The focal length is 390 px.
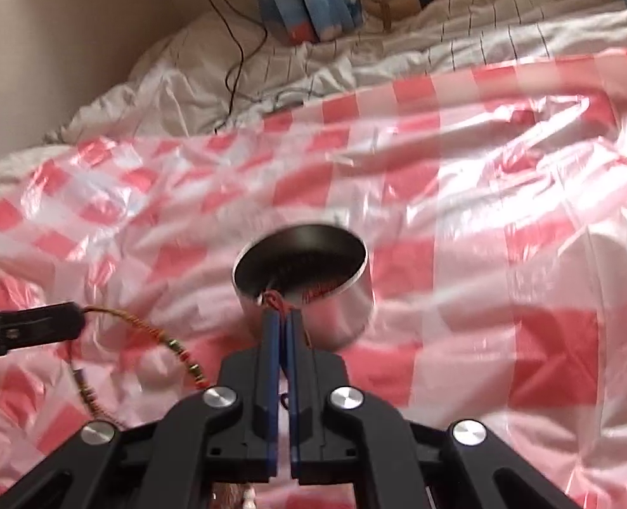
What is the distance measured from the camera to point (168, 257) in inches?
15.28

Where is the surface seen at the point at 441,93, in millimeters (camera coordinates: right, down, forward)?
(169, -204, 456)

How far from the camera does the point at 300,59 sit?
2.484 feet

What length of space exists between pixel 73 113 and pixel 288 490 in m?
0.956

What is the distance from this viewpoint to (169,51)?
78.4 cm

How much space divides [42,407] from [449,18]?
915 mm

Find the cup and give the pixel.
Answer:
(307, 290)

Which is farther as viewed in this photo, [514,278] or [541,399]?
[514,278]

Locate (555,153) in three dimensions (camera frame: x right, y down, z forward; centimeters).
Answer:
(24.3, -9.4, 32.4)

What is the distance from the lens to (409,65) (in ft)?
2.007

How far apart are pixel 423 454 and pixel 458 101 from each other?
466 mm

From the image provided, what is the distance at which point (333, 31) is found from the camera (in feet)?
2.554

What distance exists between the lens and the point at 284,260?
0.314 m

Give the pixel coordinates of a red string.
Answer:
(275, 300)

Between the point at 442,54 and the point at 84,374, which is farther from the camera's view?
the point at 442,54

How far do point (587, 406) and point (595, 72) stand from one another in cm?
40.4

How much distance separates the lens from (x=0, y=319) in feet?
0.488

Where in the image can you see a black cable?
(241, 52)

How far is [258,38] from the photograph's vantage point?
80.6 cm

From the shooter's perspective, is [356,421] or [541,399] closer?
[356,421]
